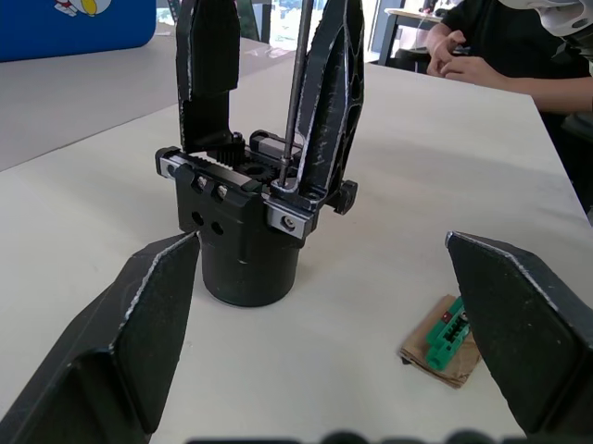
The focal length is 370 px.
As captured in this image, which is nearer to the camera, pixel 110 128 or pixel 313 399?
pixel 313 399

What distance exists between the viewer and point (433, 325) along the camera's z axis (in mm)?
172

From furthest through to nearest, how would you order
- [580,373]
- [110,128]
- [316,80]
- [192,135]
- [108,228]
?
[110,128] → [108,228] → [192,135] → [316,80] → [580,373]

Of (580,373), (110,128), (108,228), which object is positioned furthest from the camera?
(110,128)

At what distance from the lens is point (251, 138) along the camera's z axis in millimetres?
174

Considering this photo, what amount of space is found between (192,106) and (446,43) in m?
0.84

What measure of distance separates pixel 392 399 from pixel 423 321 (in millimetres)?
45

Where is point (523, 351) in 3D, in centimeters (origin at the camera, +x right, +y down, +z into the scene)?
(4.3, 2.5, 6.9)

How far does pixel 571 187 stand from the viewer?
304mm

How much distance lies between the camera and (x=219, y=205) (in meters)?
0.14

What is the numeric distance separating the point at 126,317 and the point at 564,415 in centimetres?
7.6

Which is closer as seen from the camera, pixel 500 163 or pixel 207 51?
pixel 207 51

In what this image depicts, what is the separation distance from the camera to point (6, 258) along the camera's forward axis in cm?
18.7

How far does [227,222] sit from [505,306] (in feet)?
0.31

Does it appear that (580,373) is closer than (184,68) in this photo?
Yes

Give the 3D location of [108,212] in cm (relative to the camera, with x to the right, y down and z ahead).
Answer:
(-11.7, -0.5, 22.5)

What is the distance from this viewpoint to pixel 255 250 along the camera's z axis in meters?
0.14

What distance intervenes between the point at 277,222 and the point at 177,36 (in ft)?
0.26

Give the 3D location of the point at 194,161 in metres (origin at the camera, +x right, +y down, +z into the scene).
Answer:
(-0.043, -0.025, 0.153)

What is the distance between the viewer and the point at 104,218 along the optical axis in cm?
21.9

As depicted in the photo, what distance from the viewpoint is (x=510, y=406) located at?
0.238 feet

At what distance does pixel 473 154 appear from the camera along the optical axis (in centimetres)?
34.6

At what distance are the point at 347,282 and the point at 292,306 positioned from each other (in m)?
0.03
